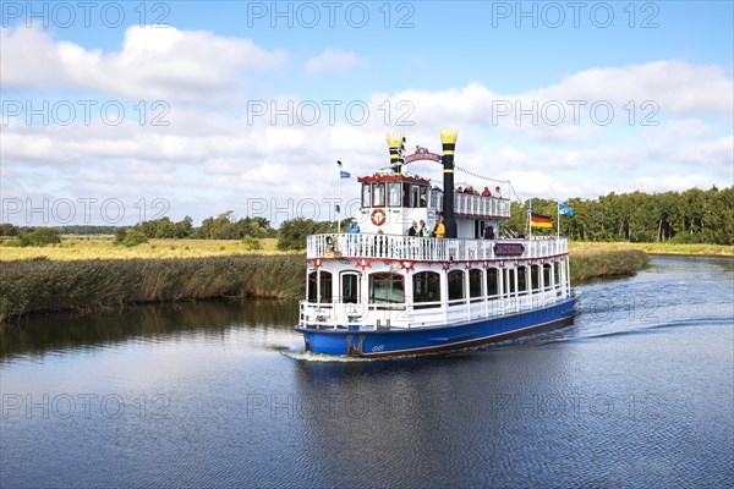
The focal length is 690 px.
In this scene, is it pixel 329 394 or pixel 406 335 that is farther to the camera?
pixel 406 335

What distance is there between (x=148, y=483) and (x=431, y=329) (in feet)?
37.6

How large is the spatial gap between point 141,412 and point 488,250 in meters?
13.6

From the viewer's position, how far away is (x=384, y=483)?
1270 cm

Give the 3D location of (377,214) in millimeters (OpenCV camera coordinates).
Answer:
(363, -1047, 24234)

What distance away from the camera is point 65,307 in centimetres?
3406

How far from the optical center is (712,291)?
144 feet

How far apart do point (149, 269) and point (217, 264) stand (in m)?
4.58

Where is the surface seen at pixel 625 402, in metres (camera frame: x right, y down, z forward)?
(6.70, 4.10, 17.97)

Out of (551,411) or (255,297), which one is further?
(255,297)

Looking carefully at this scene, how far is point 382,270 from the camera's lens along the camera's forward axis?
2198cm

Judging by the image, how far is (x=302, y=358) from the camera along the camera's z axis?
22.5 meters

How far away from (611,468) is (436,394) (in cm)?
579

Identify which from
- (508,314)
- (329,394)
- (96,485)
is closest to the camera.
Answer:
(96,485)

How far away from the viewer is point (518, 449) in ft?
47.3

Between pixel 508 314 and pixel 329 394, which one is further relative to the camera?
pixel 508 314

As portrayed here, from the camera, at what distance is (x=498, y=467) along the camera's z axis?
13.5m

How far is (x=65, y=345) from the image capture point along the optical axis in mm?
25844

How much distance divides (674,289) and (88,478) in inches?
1619

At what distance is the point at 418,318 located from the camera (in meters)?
22.3

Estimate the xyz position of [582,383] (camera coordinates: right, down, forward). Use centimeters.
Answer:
(628, 404, 2017)

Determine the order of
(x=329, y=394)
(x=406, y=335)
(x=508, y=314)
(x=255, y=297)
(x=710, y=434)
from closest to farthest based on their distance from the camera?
(x=710, y=434) → (x=329, y=394) → (x=406, y=335) → (x=508, y=314) → (x=255, y=297)

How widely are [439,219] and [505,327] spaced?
485 centimetres
